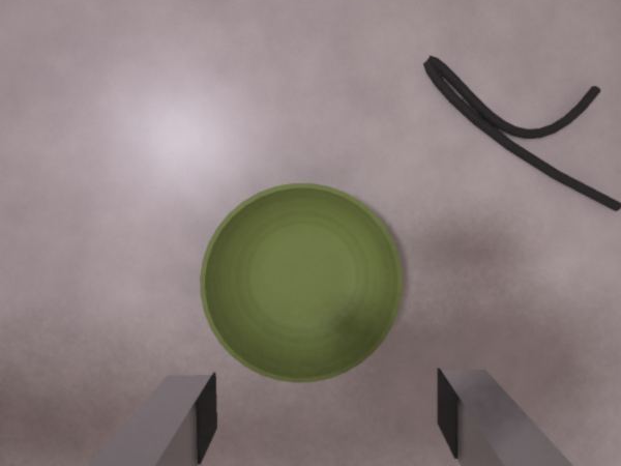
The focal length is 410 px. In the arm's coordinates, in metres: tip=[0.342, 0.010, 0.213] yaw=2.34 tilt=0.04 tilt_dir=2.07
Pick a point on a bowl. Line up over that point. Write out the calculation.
Bowl: pixel (301, 283)
Going straight down, the gripper lands at: (316, 278)
Gap right in the picture ≈ -0.010 m
Gap up in the picture ≈ -0.003 m
Picture right, in the arm's axes = (cos(yaw), sin(yaw)) = (cos(2.34), sin(2.34)) = (-0.696, 0.718)
Picture up, in the arm's axes = (-sin(yaw), cos(yaw)) = (-0.718, -0.696)
Move = gap right × picture right + gap up × picture up = -0.010 × (-0.696, 0.718) + (-0.003) × (-0.718, -0.696) = (0.009, -0.005) m
New position = tip + move = (0.342, 0.010) + (0.009, -0.005) = (0.351, 0.005) m
Distance to move = √(0.009² + (-0.005)²) = 0.010 m
Already lined up (within 0.02 m)? 0.010 < 0.02, so yes
